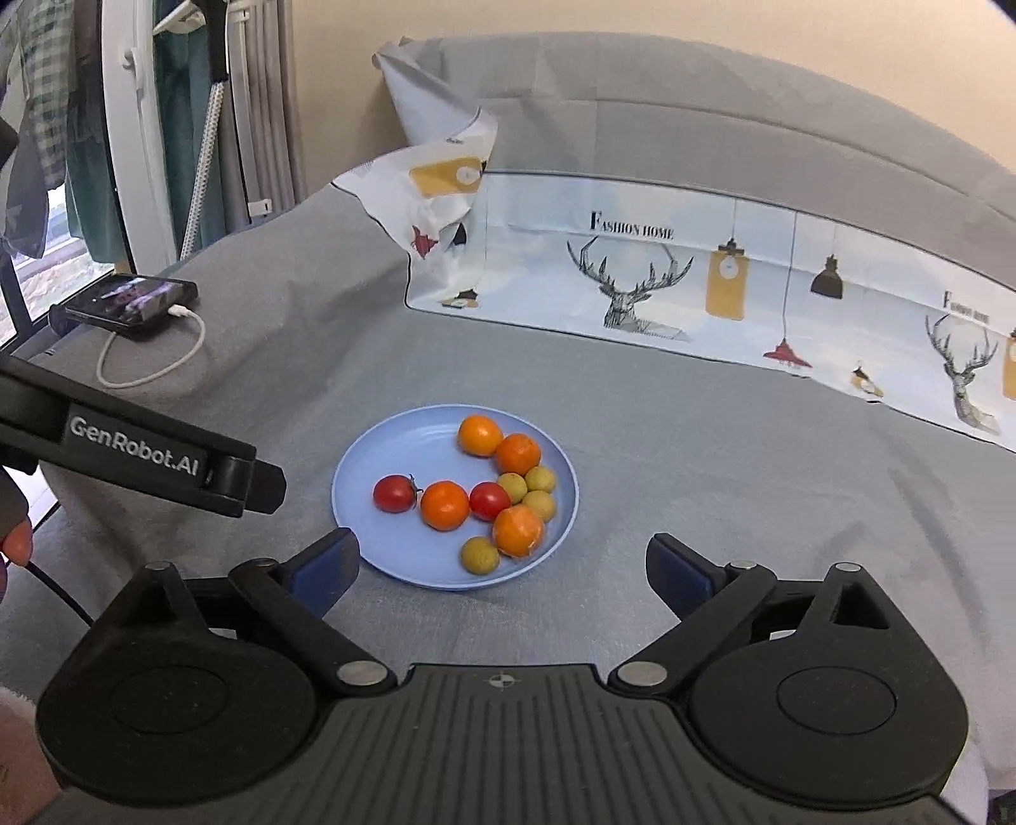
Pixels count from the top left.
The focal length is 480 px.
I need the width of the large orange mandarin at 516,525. 3.7 cm wide.
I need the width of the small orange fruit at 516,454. 3.8 cm wide.
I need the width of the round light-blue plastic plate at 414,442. 19.5 cm wide.
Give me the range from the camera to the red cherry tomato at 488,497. 35.7 cm.
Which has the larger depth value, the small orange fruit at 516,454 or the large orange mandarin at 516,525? I think the small orange fruit.
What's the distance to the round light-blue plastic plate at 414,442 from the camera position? Estimated at 42.7 cm.
